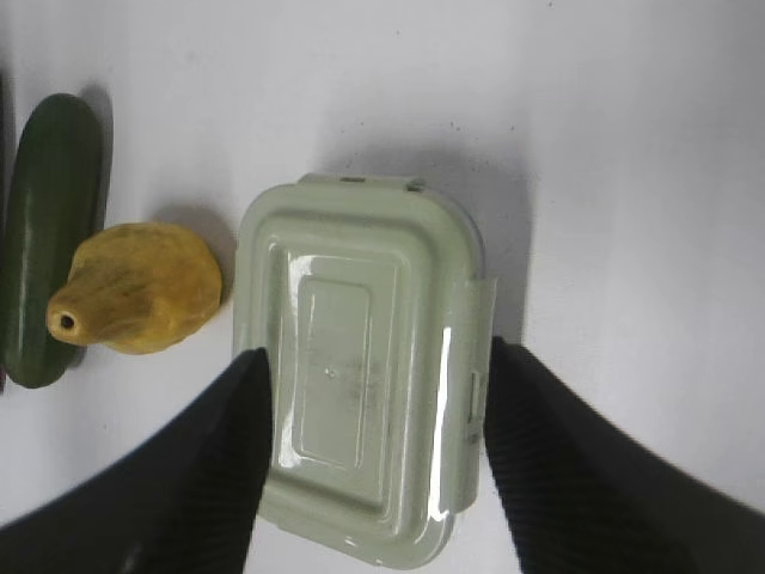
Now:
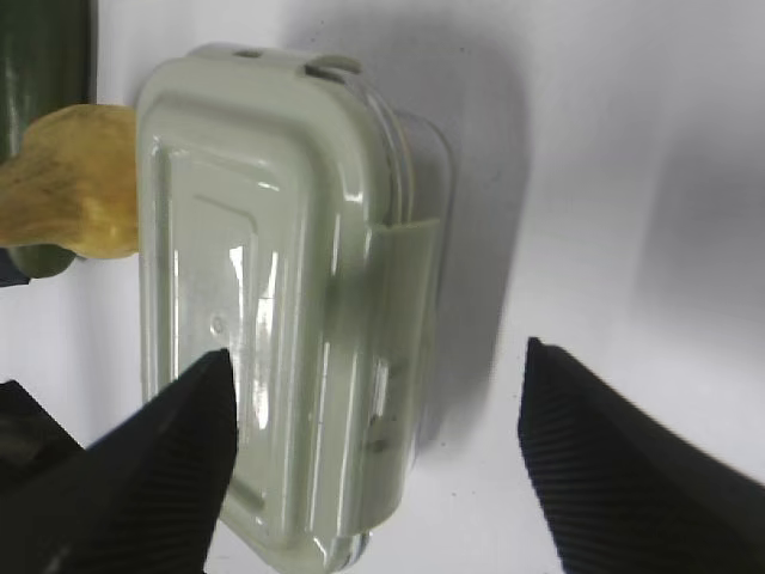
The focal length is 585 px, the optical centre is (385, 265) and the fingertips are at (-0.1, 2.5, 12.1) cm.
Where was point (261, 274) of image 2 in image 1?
[375, 327]
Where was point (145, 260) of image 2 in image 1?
[252, 334]
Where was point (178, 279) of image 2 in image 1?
[289, 343]
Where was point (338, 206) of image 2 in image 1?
[445, 272]
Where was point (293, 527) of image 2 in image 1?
[412, 517]
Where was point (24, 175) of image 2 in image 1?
[105, 282]
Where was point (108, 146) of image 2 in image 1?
[168, 254]
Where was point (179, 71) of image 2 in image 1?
[292, 193]
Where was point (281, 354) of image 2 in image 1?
[400, 381]
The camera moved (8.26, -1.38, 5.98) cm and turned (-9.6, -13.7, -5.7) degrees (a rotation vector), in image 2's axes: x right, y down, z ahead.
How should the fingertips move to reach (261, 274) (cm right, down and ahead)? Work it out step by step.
Match in image 1: (375, 327)
Lens distortion: small
Without the rotation = (375, 327) rotated by (9.6, 13.7, 5.7) degrees = (516, 234)
Shift in x = 516 - 261 = 255 px
Pixels from centre = 516 - 385 = 131 px
Depth = (focal length · move right - pixels from centre · move ahead) / shift = (585 · 8.26 - 131 · 5.98) / 255 = (4832.1 - 783.38) / 255 = 4048.72 / 255 = 15.9 cm
Right of the camera = (x - centre x) · depth / focal length = (261 - 385) · 15.9 / 585 = -3.4 cm
Down from the camera = (y - centre y) · depth / focal length = (274 - 265) · 15.9 / 585 = 0.2 cm
From the fingertips = (right, down, depth) - fingertips = (-3.4, 0.2, 15.9) - (-0.1, 2.5, 12.1) = (-3.3, -2.3, 3.8) cm
Would closing now pinch that exact spot? no
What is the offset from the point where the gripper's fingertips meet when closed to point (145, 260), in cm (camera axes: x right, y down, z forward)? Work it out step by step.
Match in image 1: (252, 334)
Lens distortion: small
Without the rotation = (252, 334) rotated by (9.6, 13.7, 5.7) degrees = (393, 229)
Shift in x = 393 - 145 = 248 px
Pixels from centre = 393 - 385 = 8 px
Depth = (focal length · move right - pixels from centre · move ahead) / shift = (585 · 8.26 - 8 · 5.98) / 248 = (4832.1 - 47.84) / 248 = 4784.26 / 248 = 19.3 cm
Right of the camera = (x - centre x) · depth / focal length = (145 - 385) · 19.3 / 585 = -7.9 cm
Down from the camera = (y - centre y) · depth / focal length = (260 - 265) · 19.3 / 585 = -0.2 cm
From the fingertips = (right, down, depth) - fingertips = (-7.9, -0.2, 19.3) - (-0.1, 2.5, 12.1) = (-7.8, -2.7, 7.2) cm
Would closing now pinch that exact spot? no
